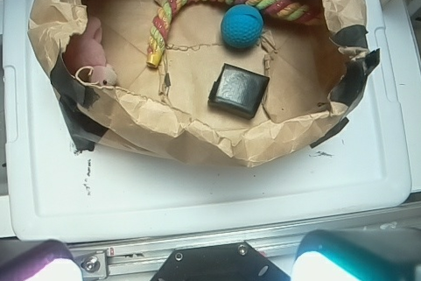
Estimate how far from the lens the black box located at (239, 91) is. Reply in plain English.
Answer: From the look of it, the black box located at (239, 91) is 27.6 cm from the camera.
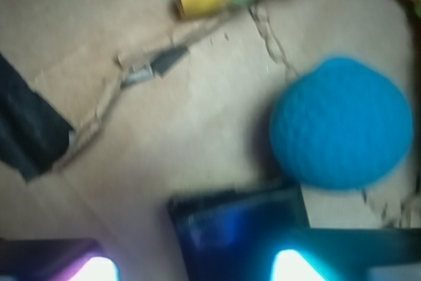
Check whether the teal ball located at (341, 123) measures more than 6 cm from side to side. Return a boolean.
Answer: False
